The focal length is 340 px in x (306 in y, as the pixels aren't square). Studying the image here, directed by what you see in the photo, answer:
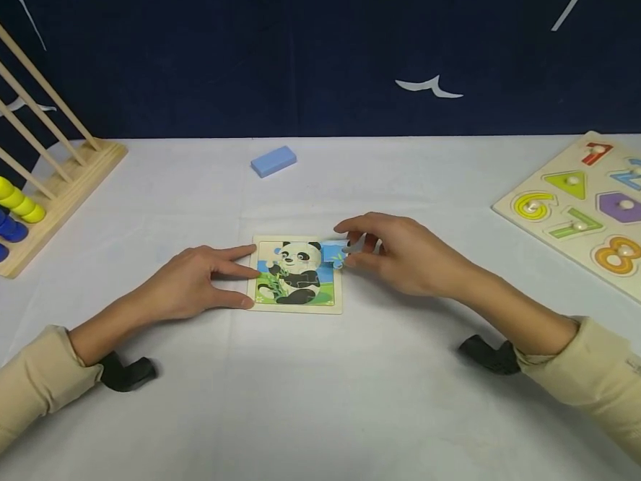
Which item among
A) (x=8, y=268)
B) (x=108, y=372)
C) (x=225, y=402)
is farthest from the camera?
(x=8, y=268)

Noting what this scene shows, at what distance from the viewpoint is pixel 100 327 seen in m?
0.274

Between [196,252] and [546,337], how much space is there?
305 mm

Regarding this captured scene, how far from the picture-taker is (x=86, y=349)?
25.8 cm

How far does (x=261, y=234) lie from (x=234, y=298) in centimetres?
10.9

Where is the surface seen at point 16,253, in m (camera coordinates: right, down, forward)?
(-0.391, 0.018, 0.385)

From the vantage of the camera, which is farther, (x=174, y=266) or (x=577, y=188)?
(x=577, y=188)

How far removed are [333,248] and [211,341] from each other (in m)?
0.180

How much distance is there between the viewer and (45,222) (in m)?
0.410

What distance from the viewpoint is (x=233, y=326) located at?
14.73 inches

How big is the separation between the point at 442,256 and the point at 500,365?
0.125m

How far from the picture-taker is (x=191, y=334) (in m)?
0.361

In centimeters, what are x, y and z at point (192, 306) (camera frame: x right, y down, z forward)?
(-12.6, 7.2, 32.4)

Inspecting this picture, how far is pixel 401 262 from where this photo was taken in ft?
1.062

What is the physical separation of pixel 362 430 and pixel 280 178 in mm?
349

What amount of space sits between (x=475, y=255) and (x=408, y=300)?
0.362 feet

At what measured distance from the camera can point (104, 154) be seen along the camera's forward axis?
0.479 meters

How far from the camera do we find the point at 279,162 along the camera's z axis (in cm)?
49.5

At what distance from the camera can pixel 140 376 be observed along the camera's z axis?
1.019 feet

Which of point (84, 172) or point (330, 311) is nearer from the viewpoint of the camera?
point (330, 311)

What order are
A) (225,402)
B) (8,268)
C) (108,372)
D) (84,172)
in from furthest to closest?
(84,172) > (8,268) > (225,402) > (108,372)

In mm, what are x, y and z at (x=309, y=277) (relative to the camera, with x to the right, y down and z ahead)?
(-13, 49, 411)

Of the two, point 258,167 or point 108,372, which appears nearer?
point 108,372
